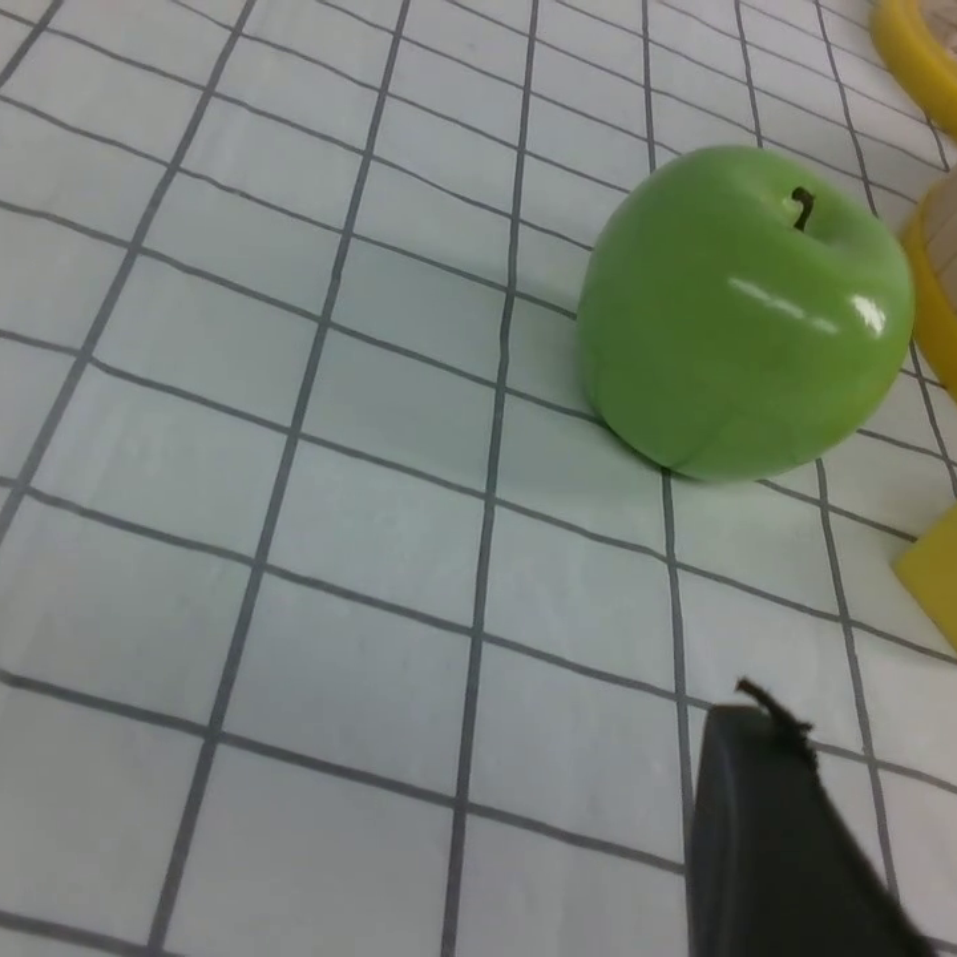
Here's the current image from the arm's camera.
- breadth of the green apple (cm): 7.7
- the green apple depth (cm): 27.0
